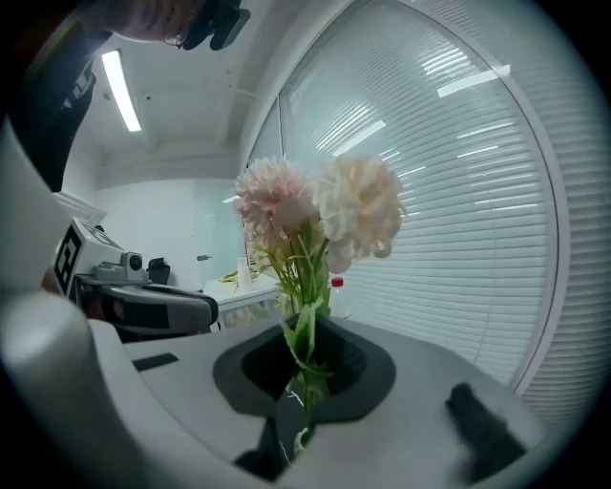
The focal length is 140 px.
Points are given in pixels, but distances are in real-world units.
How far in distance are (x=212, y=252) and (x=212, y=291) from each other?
1623 mm

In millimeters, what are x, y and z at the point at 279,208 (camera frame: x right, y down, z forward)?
(-17, -21, 84)

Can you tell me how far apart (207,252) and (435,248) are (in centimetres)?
283.8

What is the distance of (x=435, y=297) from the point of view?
0.315 meters

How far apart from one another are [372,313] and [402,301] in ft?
0.465

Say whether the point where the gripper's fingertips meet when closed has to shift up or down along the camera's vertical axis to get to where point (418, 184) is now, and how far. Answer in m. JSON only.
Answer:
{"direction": "up", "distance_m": 0.220}

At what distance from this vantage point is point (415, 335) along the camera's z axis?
0.353 m

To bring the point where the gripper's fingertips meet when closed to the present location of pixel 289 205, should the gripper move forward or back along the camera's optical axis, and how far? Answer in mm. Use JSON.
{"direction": "back", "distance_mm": 22}

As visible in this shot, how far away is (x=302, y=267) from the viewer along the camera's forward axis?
0.300 feet

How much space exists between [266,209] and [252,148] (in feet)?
7.018

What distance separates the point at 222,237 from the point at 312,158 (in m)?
2.324

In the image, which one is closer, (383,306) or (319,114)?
(383,306)

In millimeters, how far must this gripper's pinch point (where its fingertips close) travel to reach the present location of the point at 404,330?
502

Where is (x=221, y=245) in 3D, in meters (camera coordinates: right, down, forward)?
(-1.557, 0.046, 2.357)

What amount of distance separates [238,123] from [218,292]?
308.0 cm

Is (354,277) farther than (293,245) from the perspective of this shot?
Yes

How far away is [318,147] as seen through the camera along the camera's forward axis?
2.181 ft

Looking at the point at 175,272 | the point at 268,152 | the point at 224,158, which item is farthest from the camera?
the point at 224,158

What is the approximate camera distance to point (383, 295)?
0.464 metres

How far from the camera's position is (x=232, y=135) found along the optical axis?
95.76 inches

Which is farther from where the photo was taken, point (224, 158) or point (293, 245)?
point (224, 158)

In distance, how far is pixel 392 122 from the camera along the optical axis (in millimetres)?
346

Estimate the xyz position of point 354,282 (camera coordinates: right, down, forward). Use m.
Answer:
(0.196, 0.163, 0.576)

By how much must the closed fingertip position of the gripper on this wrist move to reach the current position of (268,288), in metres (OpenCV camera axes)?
(-0.273, 0.274, 0.880)

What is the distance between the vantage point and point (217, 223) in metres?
2.365

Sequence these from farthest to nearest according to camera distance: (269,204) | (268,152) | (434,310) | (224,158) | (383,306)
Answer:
(224,158), (268,152), (383,306), (434,310), (269,204)

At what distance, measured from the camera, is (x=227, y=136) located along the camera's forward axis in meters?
2.405
